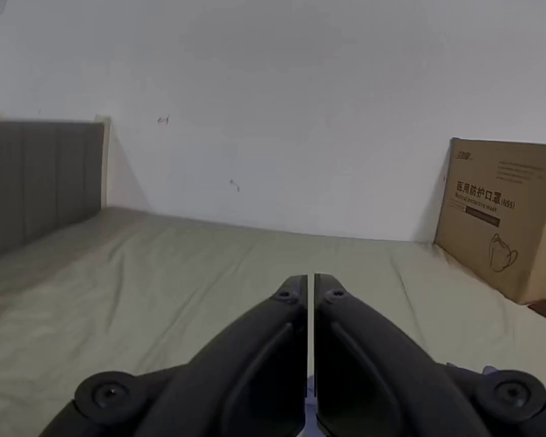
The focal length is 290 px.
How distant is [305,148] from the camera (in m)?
1.114

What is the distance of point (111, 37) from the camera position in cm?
98.2

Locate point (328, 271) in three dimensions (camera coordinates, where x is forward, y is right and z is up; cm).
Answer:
(86.9, 16.5, -16.6)

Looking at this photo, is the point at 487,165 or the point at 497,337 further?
the point at 487,165

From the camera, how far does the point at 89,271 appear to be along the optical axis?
64.7cm

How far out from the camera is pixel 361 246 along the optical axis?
1.105 metres

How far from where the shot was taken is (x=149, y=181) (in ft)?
3.809

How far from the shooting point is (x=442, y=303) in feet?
2.278

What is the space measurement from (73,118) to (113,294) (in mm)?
964

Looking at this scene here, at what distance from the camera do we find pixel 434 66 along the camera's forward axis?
1.001 m

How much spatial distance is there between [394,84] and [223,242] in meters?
0.928

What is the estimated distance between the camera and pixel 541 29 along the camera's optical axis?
34.24 inches

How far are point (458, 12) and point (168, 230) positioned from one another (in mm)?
1597

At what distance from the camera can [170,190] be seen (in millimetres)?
1169

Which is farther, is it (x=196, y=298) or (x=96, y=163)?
(x=96, y=163)

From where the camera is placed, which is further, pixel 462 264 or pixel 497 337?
pixel 462 264

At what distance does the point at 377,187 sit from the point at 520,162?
0.590 m

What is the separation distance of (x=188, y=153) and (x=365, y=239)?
824 mm

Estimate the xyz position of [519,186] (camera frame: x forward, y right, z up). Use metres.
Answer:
(0.689, 0.780, 0.062)

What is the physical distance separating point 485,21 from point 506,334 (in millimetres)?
1398

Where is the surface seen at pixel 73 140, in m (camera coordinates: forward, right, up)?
(0.854, -0.721, 0.235)
